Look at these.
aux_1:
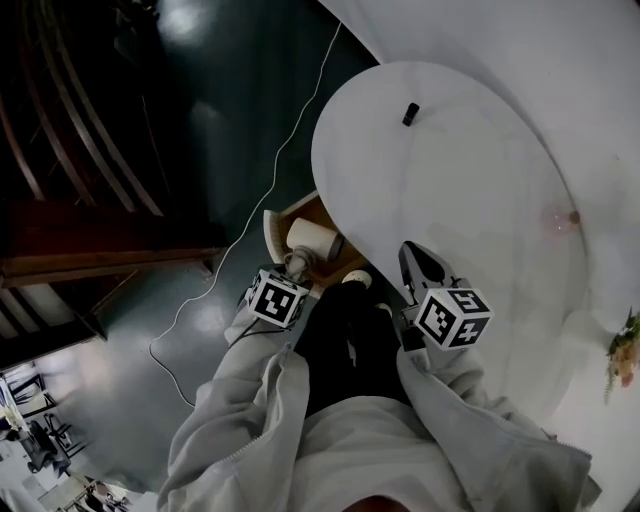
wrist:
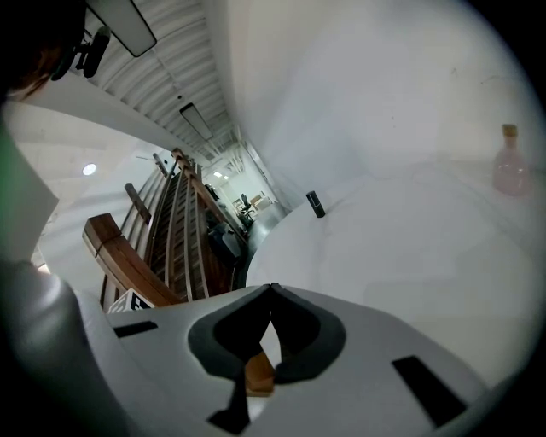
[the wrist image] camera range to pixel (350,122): 15.9 in
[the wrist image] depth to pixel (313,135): 26.4 in
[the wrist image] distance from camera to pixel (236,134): 109.0 in
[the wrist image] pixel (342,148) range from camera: 21.5 in
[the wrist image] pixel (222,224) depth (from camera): 77.8 in
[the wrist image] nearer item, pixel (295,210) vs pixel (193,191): pixel (295,210)
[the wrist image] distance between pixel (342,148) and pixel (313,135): 8.8 in
